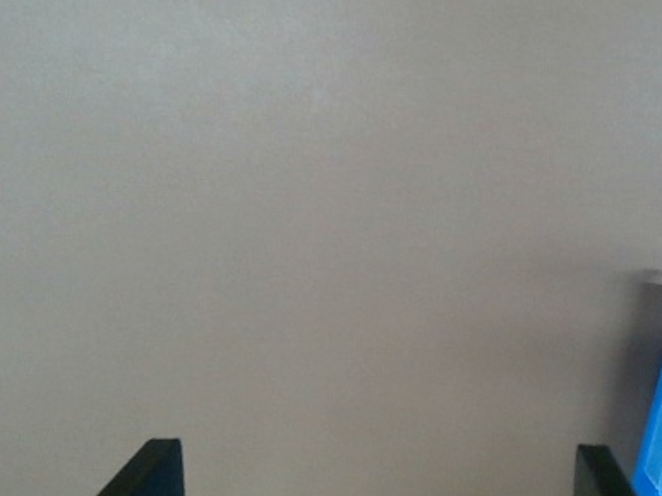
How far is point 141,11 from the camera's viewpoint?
0.612 meters

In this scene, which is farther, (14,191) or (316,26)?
(14,191)

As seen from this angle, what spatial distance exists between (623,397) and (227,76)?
47.7cm

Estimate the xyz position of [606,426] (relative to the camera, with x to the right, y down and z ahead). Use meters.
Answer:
(0.266, 0.173, 0.616)

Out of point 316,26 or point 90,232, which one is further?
point 90,232

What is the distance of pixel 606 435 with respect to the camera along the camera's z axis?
618mm

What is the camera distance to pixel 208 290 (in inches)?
25.42

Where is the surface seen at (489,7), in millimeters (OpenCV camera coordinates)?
(141, -213, 571)

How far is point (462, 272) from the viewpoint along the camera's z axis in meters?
0.610

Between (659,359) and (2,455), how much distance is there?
2.119ft

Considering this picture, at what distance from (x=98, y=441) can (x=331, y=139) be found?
37.3 cm

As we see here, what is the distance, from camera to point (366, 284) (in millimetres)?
624

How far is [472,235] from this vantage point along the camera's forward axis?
23.76 inches

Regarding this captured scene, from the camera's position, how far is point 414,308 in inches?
24.48

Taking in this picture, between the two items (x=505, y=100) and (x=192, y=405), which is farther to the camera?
(x=192, y=405)

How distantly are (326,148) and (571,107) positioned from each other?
22.5cm

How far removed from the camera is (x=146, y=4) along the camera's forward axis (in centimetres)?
61.1

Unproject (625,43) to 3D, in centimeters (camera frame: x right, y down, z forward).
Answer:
(26.2, -18.3, 56.0)

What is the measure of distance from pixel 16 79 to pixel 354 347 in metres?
0.392

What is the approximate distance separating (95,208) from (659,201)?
522mm

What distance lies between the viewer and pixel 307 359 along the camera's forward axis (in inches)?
25.32
